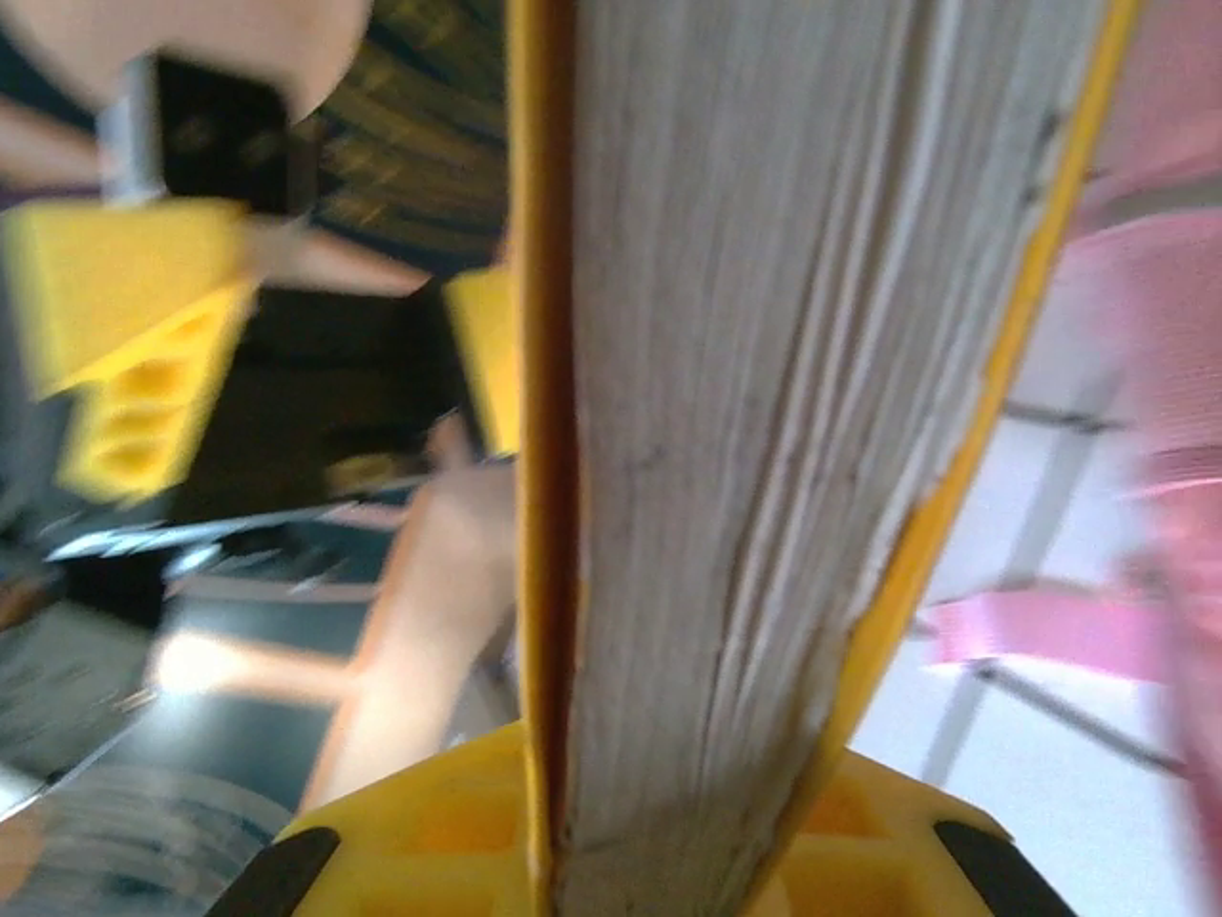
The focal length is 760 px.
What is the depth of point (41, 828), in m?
0.616
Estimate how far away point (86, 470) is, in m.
0.141
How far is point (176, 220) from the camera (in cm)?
12.7
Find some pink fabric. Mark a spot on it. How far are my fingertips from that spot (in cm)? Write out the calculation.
Where the fingertips would meet: pixel (627, 745), depth ≈ 9.3 cm
Pink fabric: pixel (1079, 629), depth ≈ 26.2 cm
Ahead = object depth - fingertip depth = 26.2 - 9.3 = 16.9 cm
Right of the fingertips ≈ 16.2 cm
Down from the fingertips ≈ 2.3 cm
Distance = sqrt(ahead^2 + right^2 + down^2) = sqrt(16.9^2 + 16.2^2 + 2.3^2) = 23.5 cm
